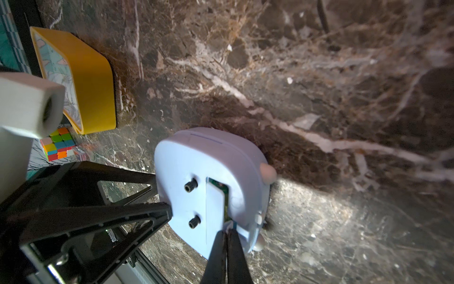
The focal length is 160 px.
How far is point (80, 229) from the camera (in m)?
0.100
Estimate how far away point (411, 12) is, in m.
0.063
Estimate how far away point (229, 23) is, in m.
0.104
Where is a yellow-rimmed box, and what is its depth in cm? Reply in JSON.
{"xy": [73, 65], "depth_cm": 17.7}
